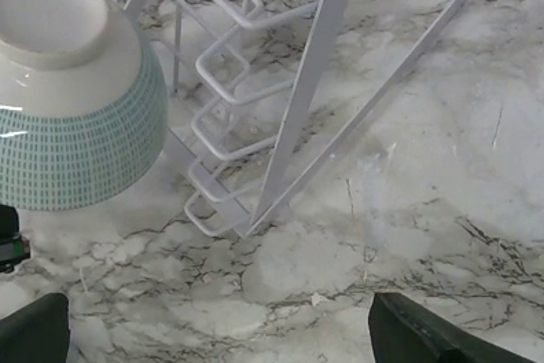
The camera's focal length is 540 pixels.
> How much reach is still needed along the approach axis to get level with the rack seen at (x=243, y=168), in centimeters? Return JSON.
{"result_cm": 16.5}
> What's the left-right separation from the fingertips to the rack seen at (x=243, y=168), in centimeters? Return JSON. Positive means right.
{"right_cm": 0.9}
